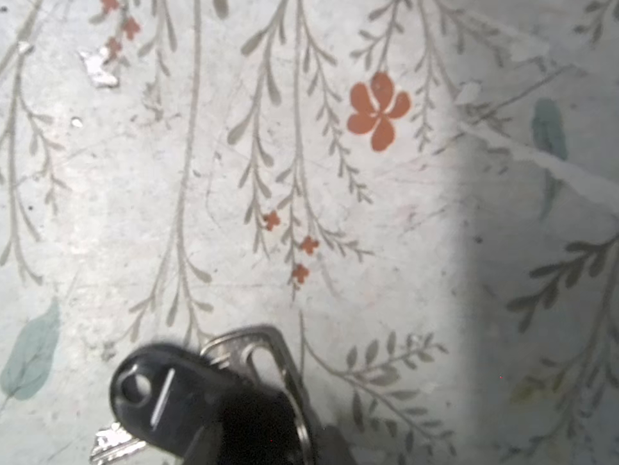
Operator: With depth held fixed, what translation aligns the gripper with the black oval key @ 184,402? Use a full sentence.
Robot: Depth aside, aligning with the black oval key @ 184,402 needs a move of 0.018 meters left and 0.007 meters up.
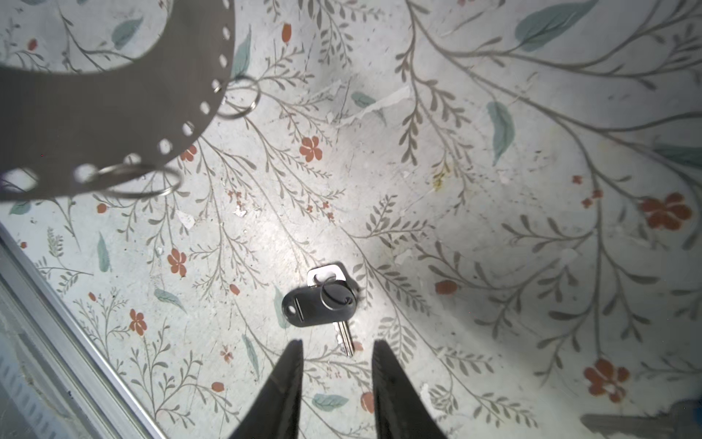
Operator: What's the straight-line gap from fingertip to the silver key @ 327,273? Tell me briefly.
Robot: Distance from the fingertips to the silver key @ 327,273: 0.054 meters.
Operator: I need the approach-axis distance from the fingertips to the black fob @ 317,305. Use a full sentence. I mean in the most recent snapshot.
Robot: Counting only the direction the gripper points, the black fob @ 317,305 is ahead of the jaw tips by 0.045 meters.
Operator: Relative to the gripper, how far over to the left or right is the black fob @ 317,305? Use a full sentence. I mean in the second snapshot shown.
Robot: To line the gripper up with the black fob @ 317,305, it needs to move 0.011 meters left.
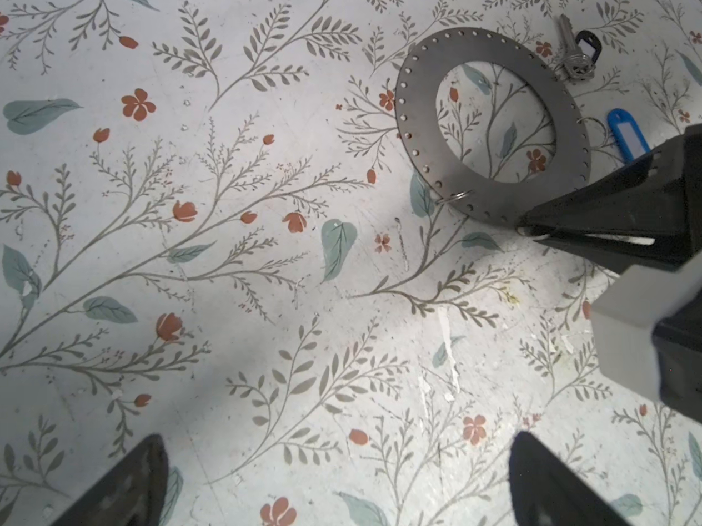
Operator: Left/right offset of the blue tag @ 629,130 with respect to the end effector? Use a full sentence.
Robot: To line the gripper up with the blue tag @ 629,130, it needs to move 0.215 meters right.
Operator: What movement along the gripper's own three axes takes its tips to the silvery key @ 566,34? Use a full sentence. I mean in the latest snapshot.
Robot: The fingertips will meet the silvery key @ 566,34 after a gripper-frame move of 0.177 meters right, 0.092 meters up and 0.254 meters forward.
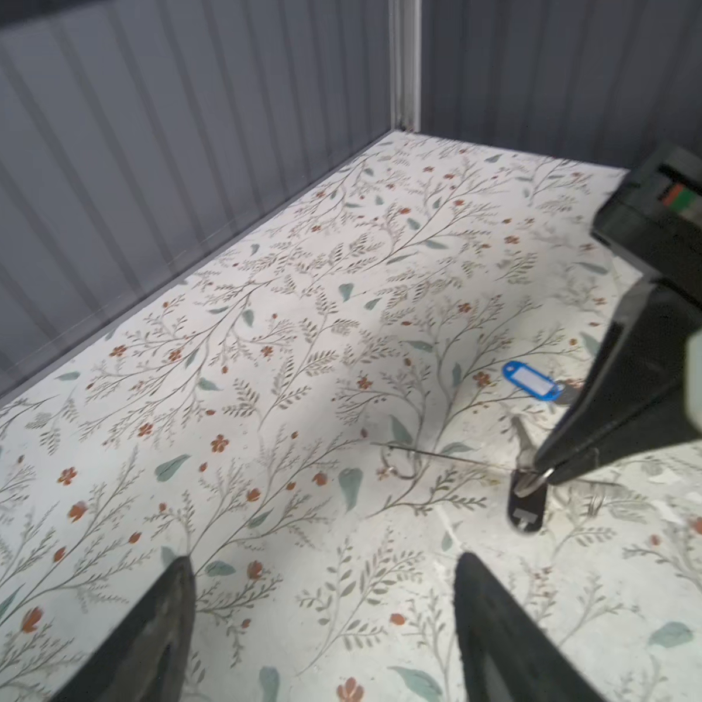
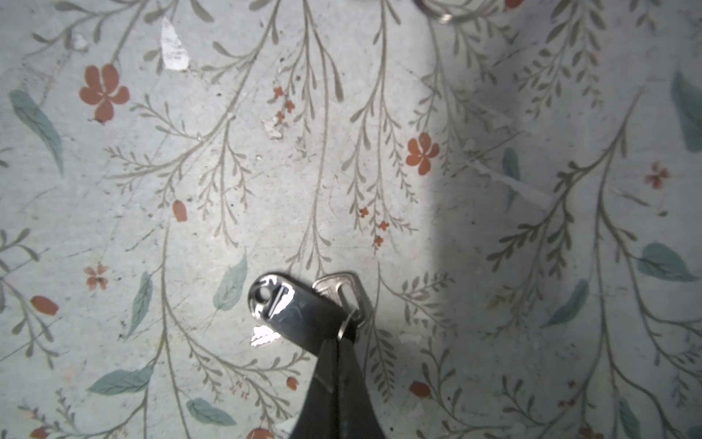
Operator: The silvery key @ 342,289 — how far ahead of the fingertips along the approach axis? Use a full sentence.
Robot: To be level with the silvery key @ 342,289, the gripper must still advance 0.020 meters.
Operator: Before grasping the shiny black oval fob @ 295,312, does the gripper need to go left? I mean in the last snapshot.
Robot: yep
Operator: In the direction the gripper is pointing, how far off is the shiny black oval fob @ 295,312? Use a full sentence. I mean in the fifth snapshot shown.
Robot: Measured along the approach axis, the fingertips are short of the shiny black oval fob @ 295,312 by 0.014 meters.
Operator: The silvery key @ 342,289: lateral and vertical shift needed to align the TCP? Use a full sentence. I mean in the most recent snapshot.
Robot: The end effector points straight at the silvery key @ 342,289 after shifting 0.003 meters right and 0.012 meters up.
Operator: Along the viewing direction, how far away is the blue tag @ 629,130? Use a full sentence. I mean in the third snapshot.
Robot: The distance from the camera to the blue tag @ 629,130 is 0.271 meters.
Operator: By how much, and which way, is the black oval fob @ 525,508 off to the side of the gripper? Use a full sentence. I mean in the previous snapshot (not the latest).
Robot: The side offset from the fingertips to the black oval fob @ 525,508 works out to 0.143 meters right.
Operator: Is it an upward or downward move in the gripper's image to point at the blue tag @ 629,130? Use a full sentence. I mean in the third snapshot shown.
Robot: For the fingers to point right at the blue tag @ 629,130, the wrist-cam view says move up.
